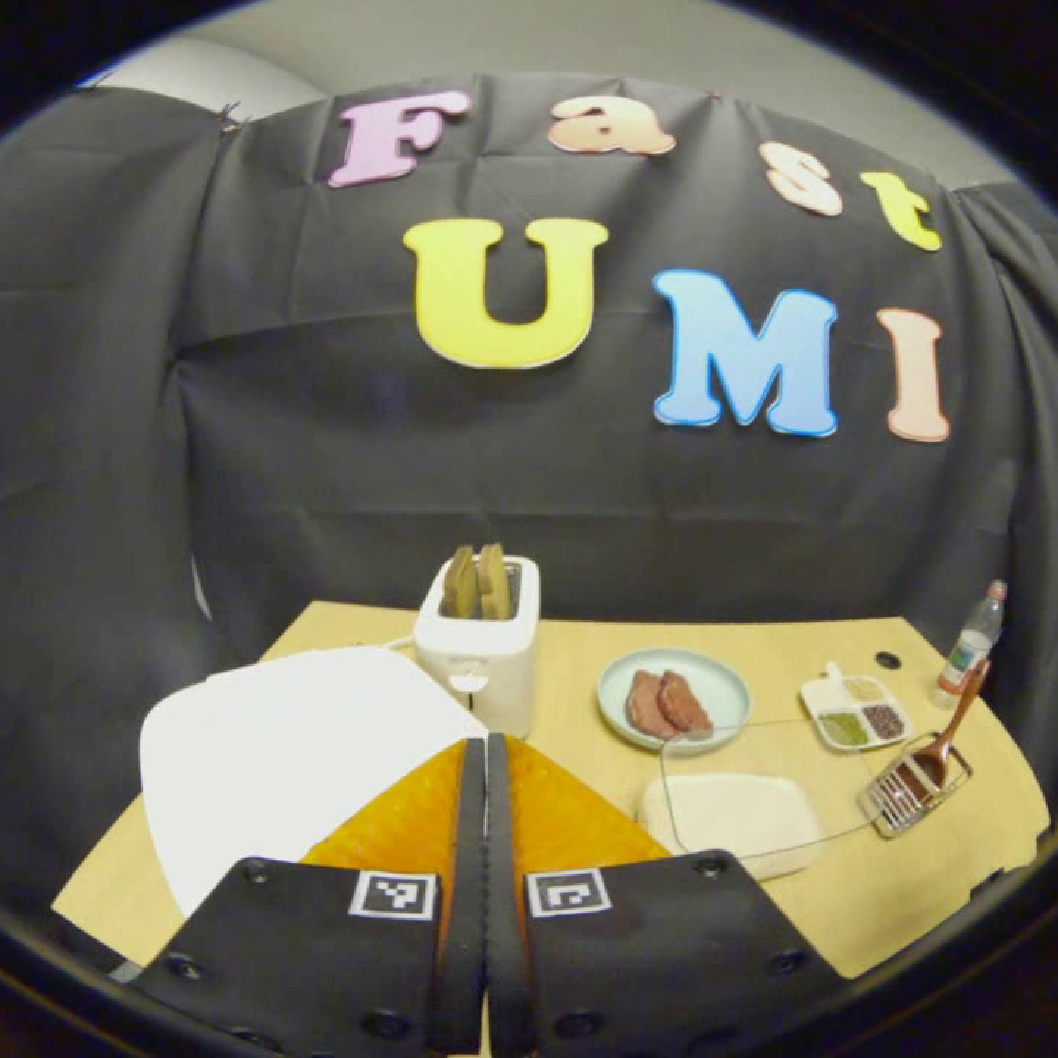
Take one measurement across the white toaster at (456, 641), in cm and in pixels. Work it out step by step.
Real size: about 13.8 cm
Edges: (410, 638), (535, 647)
Size in pixels = sqrt((535 - 410)^2 + (647 - 638)^2) = 125 px
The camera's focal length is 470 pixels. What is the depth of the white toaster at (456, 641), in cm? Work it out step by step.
Distance from the camera = focal length * real size / size in pixels = 470 * 13.8 / 125 = 51.9 cm
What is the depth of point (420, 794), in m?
0.107
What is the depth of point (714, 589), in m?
0.849
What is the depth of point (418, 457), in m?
0.850
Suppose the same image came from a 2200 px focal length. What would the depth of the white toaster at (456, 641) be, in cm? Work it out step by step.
Distance from the camera = focal length * real size / size in pixels = 2200 * 13.8 / 125 = 242.9 cm
